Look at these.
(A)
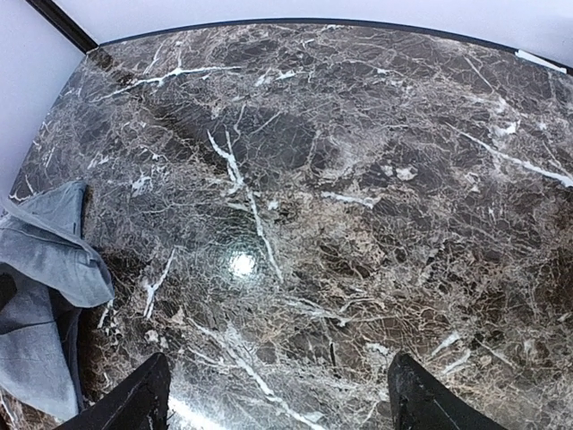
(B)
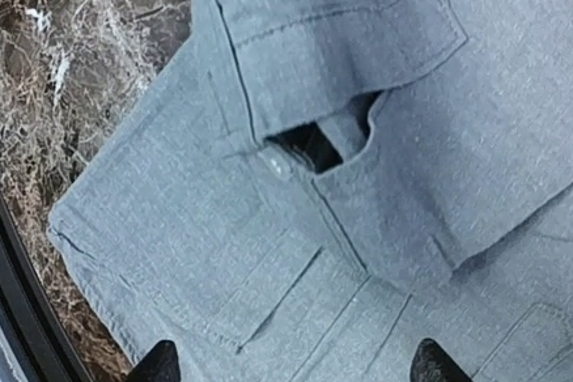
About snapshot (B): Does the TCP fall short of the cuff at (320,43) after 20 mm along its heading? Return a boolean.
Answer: true
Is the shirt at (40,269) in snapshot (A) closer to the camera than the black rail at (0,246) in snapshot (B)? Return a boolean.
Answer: true
